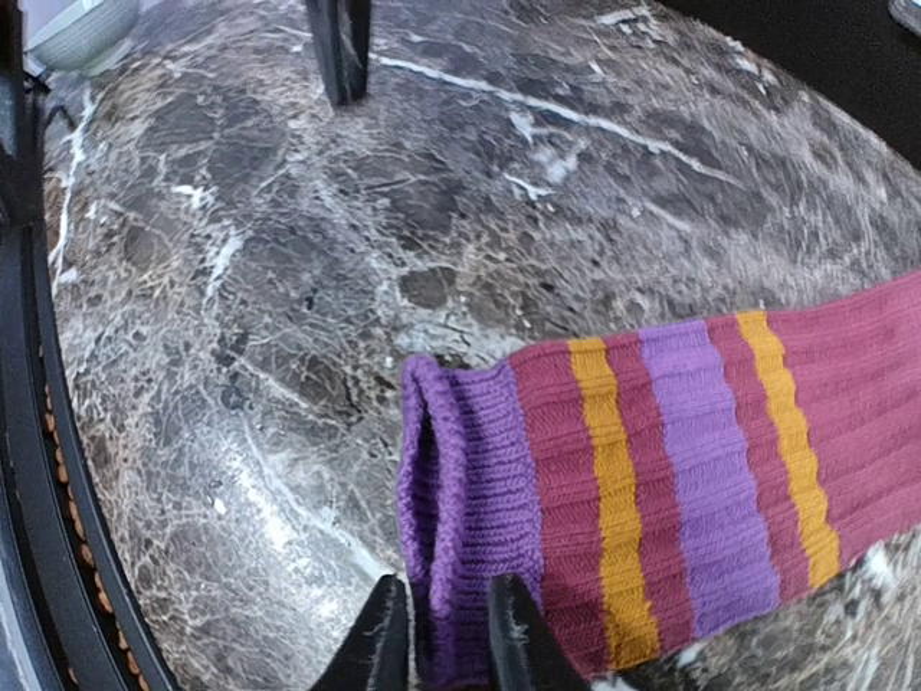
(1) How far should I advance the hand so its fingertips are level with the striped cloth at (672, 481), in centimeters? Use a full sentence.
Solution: Moving straight along its axis, the tool tip reaches the level of the striped cloth after 1.8cm.
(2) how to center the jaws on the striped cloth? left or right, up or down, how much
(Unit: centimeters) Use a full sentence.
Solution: Lining the jaws up with the striped cloth requires a translation of 5.2cm right and 1.4cm up.
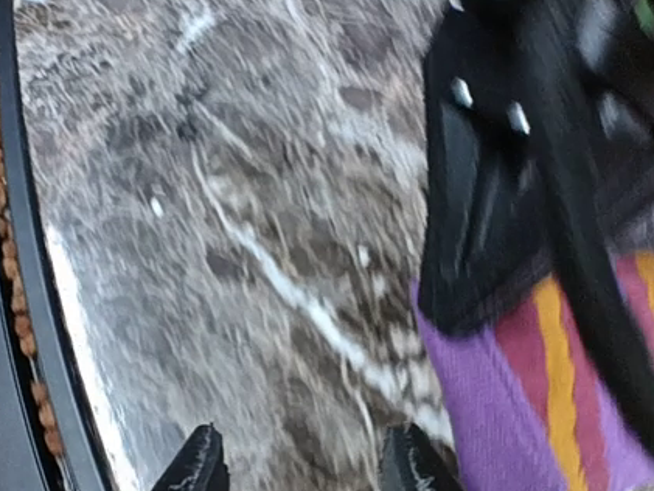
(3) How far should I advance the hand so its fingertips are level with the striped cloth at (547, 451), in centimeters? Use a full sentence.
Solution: Moving straight along its axis, the tool tip reaches the level of the striped cloth after 2.0cm.
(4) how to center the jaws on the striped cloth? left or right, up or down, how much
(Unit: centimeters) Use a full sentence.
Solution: Lining the jaws up with the striped cloth requires a translation of 6.9cm right and 3.8cm down.
